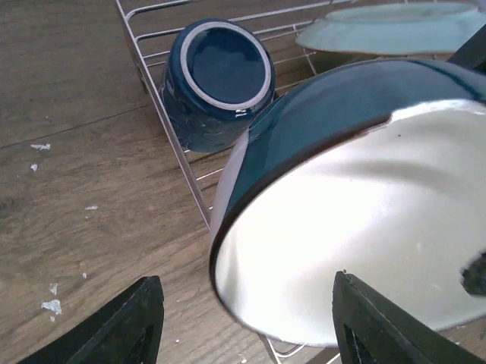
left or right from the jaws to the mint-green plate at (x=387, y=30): right
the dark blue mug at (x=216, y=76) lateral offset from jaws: 22 millimeters left
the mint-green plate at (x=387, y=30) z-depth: 252 millimeters
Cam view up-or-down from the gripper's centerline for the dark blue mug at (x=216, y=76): up
